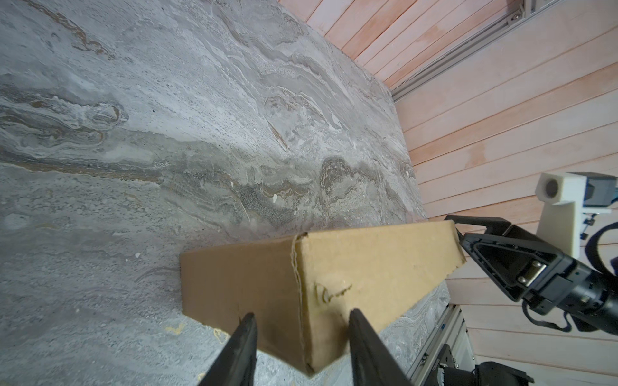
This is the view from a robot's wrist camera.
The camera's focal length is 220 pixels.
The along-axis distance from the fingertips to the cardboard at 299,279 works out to 0.9 centimetres.
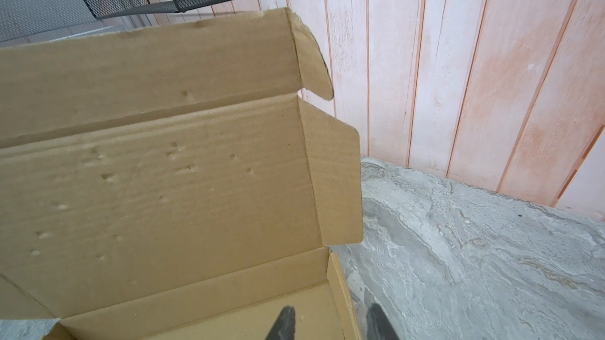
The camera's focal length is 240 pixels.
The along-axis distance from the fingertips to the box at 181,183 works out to 8.7 centimetres.
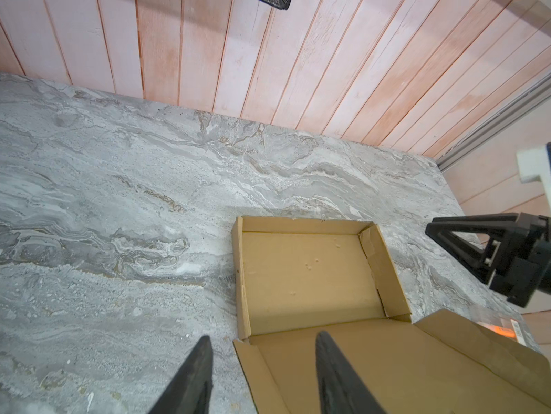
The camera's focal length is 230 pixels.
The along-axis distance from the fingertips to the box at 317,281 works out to 25.3 centimetres.
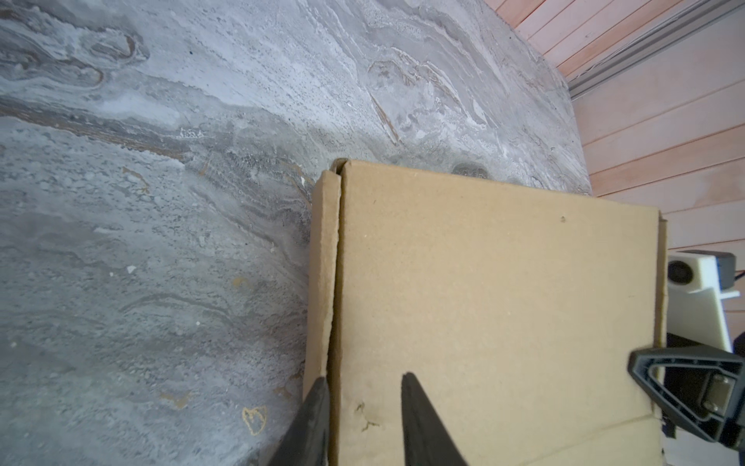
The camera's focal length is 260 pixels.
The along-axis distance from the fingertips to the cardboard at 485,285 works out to 6.4 centimetres.
